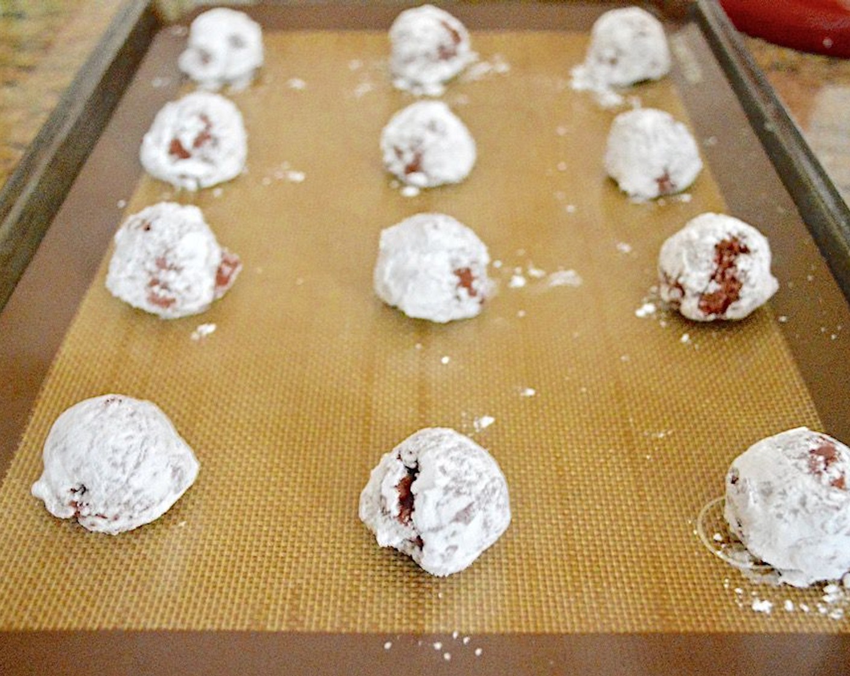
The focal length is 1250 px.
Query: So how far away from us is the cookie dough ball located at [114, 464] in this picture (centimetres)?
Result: The cookie dough ball located at [114, 464] sits about 31.8 cm away.
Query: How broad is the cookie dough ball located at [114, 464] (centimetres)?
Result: Close to 4.1 cm.
